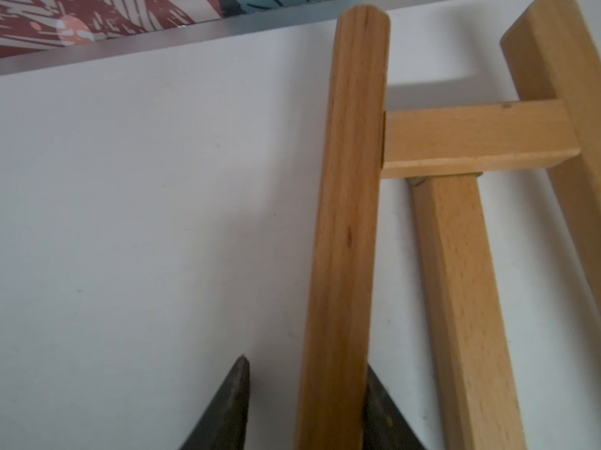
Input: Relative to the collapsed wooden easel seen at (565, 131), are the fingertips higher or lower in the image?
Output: Lower.
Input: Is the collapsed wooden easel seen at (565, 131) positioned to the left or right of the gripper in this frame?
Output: Right.
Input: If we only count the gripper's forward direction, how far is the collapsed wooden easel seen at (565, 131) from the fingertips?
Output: 3.3 centimetres.
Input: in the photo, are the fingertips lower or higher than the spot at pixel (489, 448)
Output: Higher.
